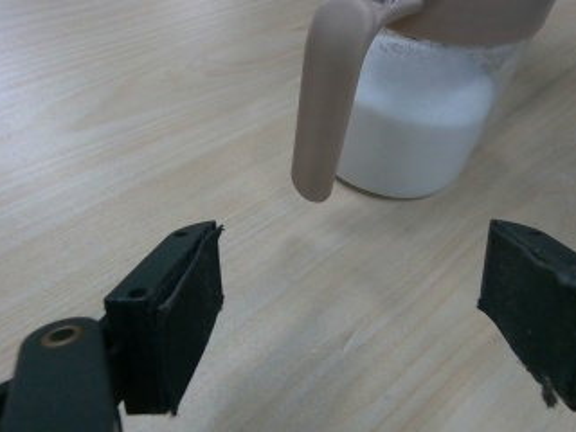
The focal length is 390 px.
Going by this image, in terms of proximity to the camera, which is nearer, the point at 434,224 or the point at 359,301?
the point at 359,301

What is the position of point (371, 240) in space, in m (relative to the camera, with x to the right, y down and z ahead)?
(0.036, 0.010, 0.163)

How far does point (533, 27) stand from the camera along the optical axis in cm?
11.8

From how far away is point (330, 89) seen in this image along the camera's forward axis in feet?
0.367

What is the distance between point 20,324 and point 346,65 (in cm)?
13.5

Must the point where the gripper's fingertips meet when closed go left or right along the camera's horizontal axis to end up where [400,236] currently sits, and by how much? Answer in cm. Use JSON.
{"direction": "right", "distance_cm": 2.9}

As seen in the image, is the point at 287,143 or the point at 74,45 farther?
the point at 74,45

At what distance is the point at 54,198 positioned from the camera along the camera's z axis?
0.567ft

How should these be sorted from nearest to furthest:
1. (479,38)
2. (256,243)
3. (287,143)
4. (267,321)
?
(479,38) < (267,321) < (256,243) < (287,143)

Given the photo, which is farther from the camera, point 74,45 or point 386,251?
point 74,45

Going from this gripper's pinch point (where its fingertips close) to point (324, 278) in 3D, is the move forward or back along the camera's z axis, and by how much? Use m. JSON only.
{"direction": "forward", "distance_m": 0.039}

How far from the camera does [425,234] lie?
6.51 inches

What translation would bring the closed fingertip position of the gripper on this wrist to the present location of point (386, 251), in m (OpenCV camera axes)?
(0.021, 0.007, 0.047)

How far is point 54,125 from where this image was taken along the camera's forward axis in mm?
202

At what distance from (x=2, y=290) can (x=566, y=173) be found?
25.6cm

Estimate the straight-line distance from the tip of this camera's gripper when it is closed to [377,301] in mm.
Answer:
44

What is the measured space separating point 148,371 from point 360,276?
9.7 centimetres

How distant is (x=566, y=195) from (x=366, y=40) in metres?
0.148

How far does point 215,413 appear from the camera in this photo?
0.121 m

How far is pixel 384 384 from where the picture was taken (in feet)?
0.414

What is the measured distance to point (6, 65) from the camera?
23.1 cm

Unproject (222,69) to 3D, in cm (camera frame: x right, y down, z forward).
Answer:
(-3.9, -8.8, 23.9)

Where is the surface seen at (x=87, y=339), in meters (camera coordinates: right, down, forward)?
(-0.033, 0.020, 0.068)

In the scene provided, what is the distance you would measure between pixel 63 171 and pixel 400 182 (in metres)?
0.150

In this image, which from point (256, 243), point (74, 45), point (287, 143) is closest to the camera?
point (256, 243)

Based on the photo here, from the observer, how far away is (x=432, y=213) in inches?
6.82

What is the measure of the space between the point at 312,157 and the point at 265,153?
0.217 feet
